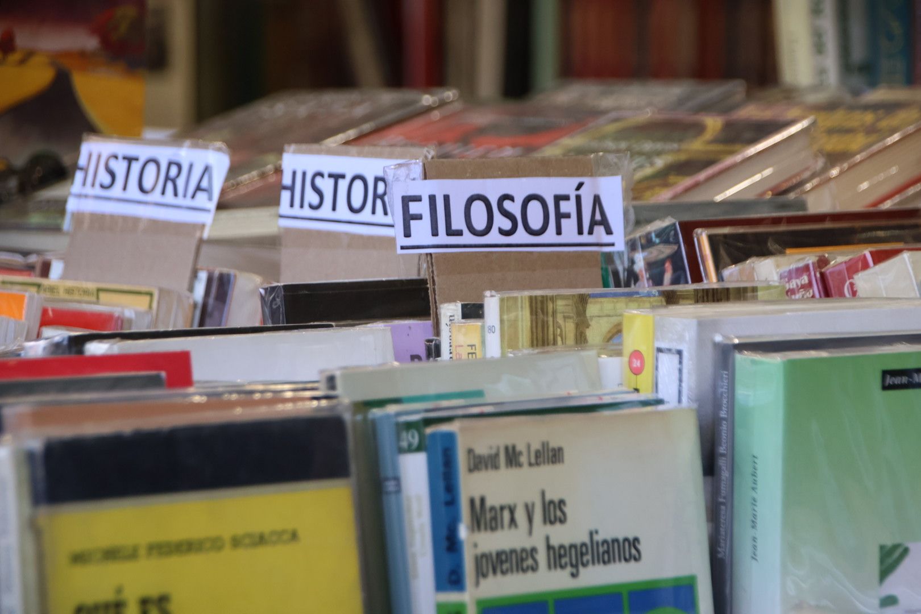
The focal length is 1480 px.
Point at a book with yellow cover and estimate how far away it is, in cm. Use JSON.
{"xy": [591, 312], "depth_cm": 69.9}
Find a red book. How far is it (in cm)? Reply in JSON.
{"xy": [81, 319], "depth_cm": 81.5}
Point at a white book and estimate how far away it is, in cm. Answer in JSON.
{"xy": [266, 352], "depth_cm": 65.0}
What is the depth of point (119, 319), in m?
0.81
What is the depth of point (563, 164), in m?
0.78
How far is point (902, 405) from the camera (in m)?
0.60
